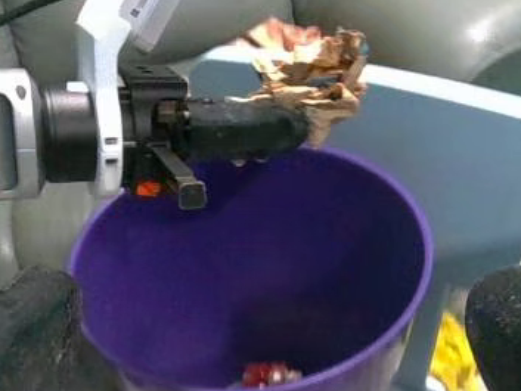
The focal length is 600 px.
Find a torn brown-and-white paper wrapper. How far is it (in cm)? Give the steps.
Location: (306, 70)
Edge pixels: (261, 80), (365, 92)
Size in the image = sqrt((365 - 261)**2 + (92 - 80)**2) = 105 px
Actual size ~ 6.2 cm
Depth = focal length * actual size / size in the image = 600 * 6.2 / 105 = 35.4 cm
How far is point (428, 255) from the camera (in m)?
0.413
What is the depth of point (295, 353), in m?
0.671
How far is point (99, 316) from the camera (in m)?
0.482
